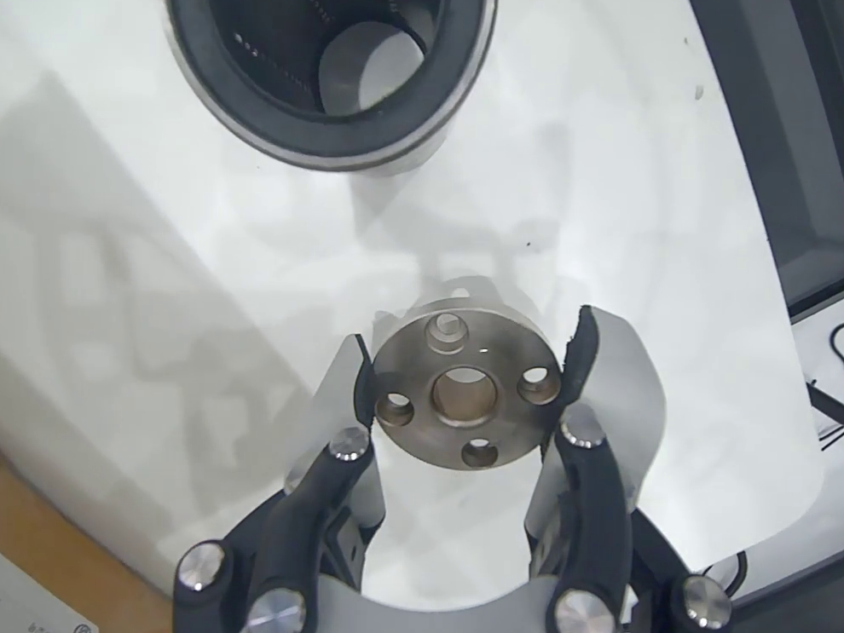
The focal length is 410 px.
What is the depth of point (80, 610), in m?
0.16
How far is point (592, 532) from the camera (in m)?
0.07
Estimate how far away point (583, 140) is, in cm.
12.9
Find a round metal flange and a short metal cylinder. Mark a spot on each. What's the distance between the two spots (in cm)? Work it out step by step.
Round metal flange: pixel (463, 395), depth ≈ 12.0 cm
Short metal cylinder: pixel (326, 34), depth ≈ 11.1 cm
Gap across the image ≈ 11.0 cm
Depth gap = 12.0 − 11.1 = 0.9 cm
Straight-line distance = √(gap across the image² + depth gap²) = √(11.0² + 0.9²) = 11.0 cm
